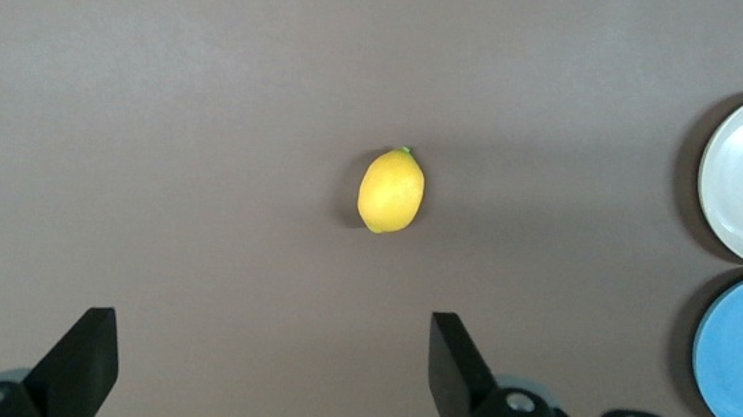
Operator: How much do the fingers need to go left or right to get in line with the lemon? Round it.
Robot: 9 cm right
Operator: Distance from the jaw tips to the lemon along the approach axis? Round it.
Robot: approximately 37 cm
